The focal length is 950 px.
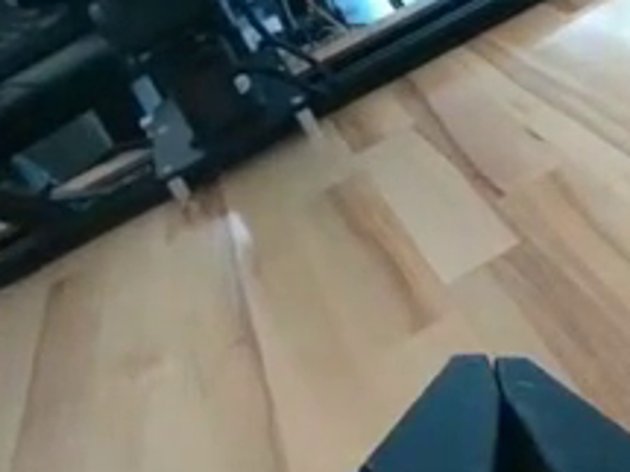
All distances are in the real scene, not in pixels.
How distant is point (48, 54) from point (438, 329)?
2.794 feet

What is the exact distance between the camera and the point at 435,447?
80 millimetres

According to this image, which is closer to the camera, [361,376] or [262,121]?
[361,376]

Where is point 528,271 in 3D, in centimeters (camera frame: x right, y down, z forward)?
(9.6, 1.6, 41.9)

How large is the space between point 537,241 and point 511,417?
0.361 metres

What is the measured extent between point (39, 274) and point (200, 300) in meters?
0.222

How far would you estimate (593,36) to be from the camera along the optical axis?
24.43 inches

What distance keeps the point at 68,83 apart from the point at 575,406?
1039 millimetres

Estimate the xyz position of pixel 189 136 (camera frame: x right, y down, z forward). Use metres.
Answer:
(-0.094, -0.077, 0.743)

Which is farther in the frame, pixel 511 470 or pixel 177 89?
pixel 177 89

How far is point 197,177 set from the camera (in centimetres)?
72.0

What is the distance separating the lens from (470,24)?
730 mm

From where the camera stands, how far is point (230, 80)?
717 millimetres

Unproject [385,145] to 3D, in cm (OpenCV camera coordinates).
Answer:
(4.8, -6.0, 62.7)

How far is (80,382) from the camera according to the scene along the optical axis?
1.754 feet

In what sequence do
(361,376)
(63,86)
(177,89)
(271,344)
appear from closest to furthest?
(361,376) → (271,344) → (177,89) → (63,86)

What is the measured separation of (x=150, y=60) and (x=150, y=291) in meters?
0.196

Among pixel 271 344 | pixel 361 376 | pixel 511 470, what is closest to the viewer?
pixel 511 470

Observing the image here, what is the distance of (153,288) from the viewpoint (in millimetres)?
601

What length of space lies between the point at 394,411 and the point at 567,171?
175mm

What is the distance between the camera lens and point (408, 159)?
23.05 inches

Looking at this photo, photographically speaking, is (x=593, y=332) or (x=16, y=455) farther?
(x=16, y=455)

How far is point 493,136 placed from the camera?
0.557 meters
